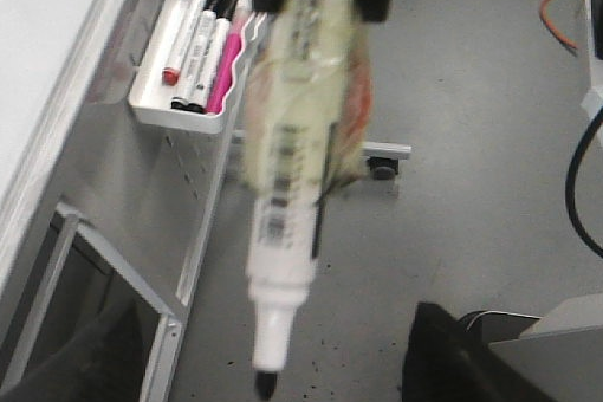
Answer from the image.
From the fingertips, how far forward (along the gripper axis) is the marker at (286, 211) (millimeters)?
Estimated 9 millimeters.

